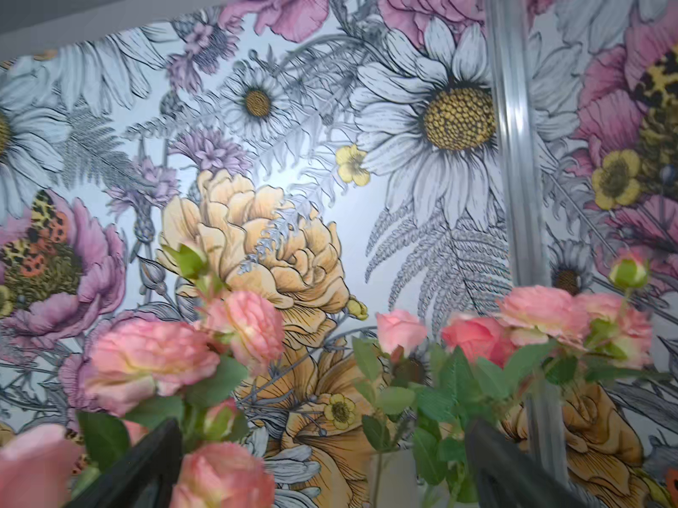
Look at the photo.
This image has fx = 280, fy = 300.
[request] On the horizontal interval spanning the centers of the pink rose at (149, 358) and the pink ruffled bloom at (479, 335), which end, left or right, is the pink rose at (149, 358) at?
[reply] left
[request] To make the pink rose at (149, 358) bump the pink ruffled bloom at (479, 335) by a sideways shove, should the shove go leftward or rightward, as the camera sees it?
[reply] rightward
